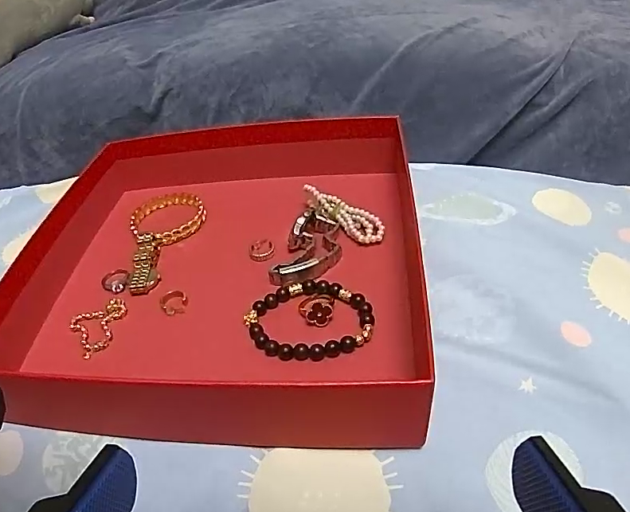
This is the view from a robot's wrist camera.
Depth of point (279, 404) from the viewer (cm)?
I'd estimate 18 centimetres.

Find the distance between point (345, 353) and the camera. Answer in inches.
Looks like 10 inches.

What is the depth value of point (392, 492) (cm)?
The camera is 19 centimetres from point (392, 492).

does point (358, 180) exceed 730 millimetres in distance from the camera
no

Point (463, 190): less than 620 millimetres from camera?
yes

